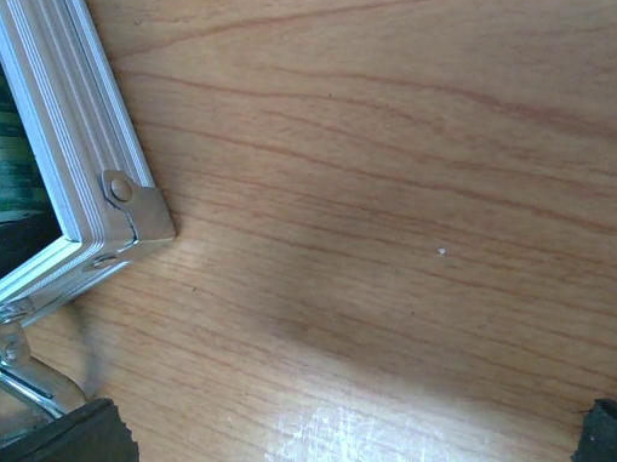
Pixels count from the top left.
[request] how far till the fingertips are even with the shiny latch seen at (x=9, y=368)
Use m. Answer in JSON.
[reply] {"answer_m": 0.028}
[request] If I wanted my jaws lined up with the shiny latch seen at (x=9, y=368), how far would I slide sideways, in m? Answer in JSON. Use signs: + is right.
[reply] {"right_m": -0.093}
